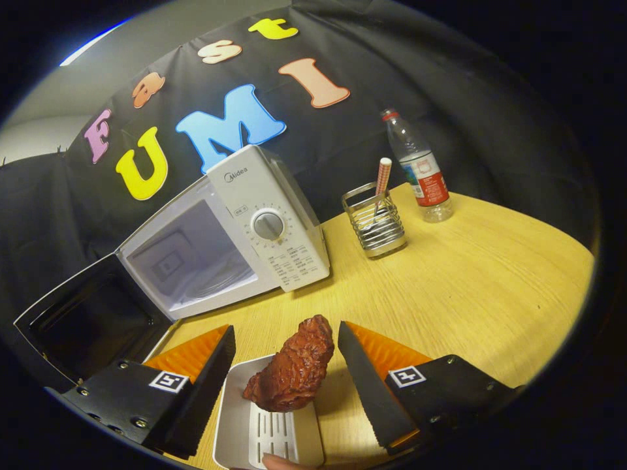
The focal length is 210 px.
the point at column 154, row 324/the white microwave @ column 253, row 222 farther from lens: The point at column 154, row 324.
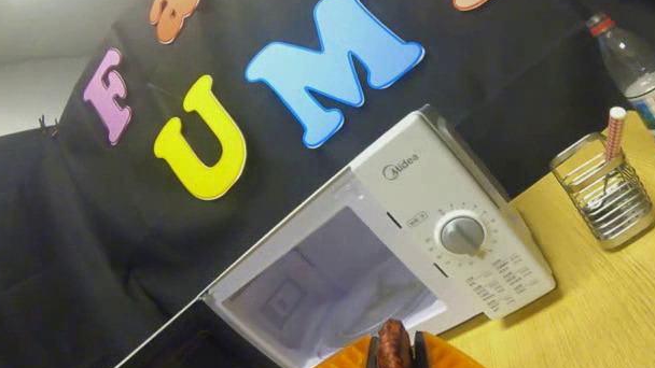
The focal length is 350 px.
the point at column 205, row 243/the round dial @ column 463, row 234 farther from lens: The point at column 205, row 243.
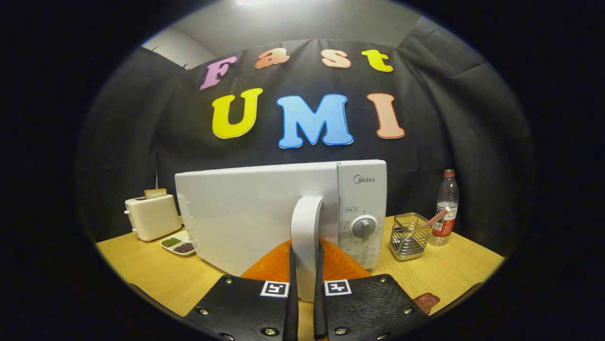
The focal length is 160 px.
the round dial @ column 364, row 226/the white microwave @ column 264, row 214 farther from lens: The round dial.
